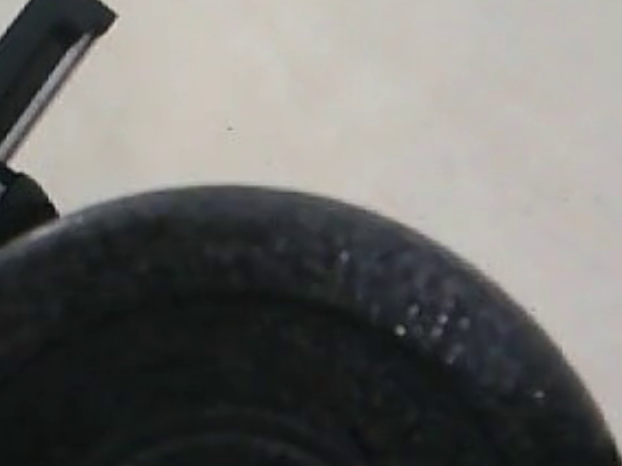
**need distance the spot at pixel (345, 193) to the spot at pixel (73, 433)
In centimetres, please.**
approx. 37.9 centimetres

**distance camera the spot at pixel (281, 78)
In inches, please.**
approx. 20.9 inches

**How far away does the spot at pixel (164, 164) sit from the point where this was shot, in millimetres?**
approx. 520 millimetres

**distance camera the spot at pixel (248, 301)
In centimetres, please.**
approx. 9.8 centimetres

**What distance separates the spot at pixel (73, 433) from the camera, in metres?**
approx. 0.096 metres

